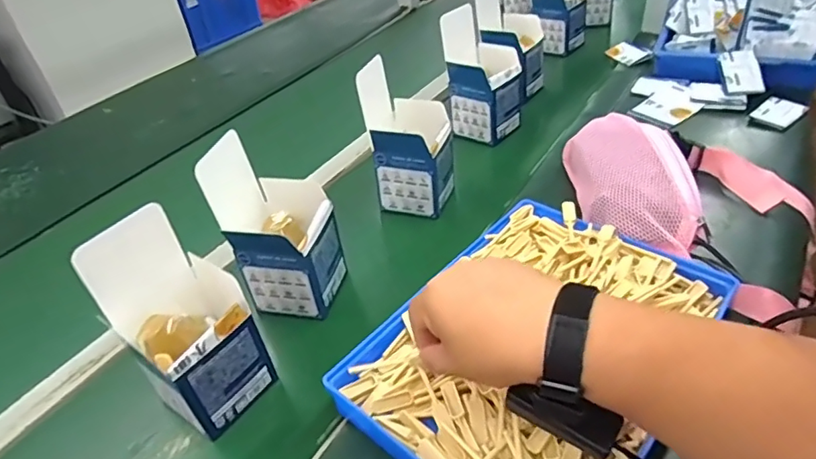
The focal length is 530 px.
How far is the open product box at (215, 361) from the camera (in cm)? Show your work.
Edge pixels: (114, 223), (247, 409)
True span ≈ 19.6 cm
Apparent span = √((247 − 114)² + (409 − 223)²) = 229 px
Depth = focal length × true span ÷ apparent span = 530 × 19.6 ÷ 229 = 45.4 cm
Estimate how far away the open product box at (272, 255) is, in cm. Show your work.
Edge pixels: (234, 129), (322, 319)
True span ≈ 21.5 cm
Apparent span = √((322 − 234)² + (319 − 129)²) = 209 px
Depth = focal length × true span ÷ apparent span = 530 × 21.5 ÷ 209 = 54.5 cm
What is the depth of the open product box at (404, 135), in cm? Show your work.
Edge pixels: (380, 56), (413, 215)
True span ≈ 20.5 cm
Apparent span = √((413 − 380)² + (215 − 56)²) = 162 px
Depth = focal length × true span ÷ apparent span = 530 × 20.5 ÷ 162 = 67.1 cm
